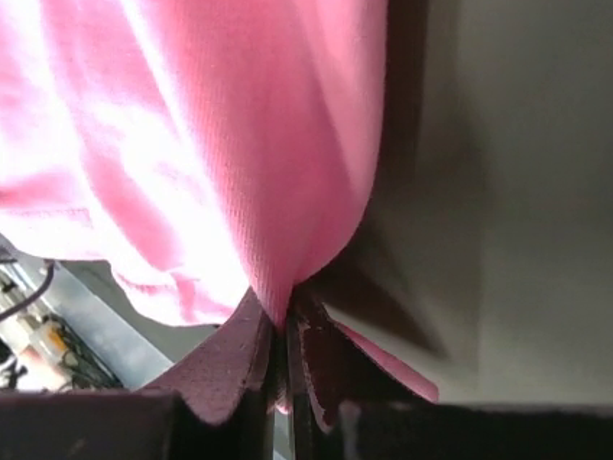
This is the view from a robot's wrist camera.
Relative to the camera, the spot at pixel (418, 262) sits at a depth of 14.0 centimetres.
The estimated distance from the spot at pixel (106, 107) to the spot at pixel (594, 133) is 12.2 centimetres.
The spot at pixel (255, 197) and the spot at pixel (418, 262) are 5.1 centimetres apart.
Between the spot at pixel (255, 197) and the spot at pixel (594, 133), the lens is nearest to the spot at pixel (594, 133).
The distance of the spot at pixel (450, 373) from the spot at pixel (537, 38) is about 11.0 centimetres.
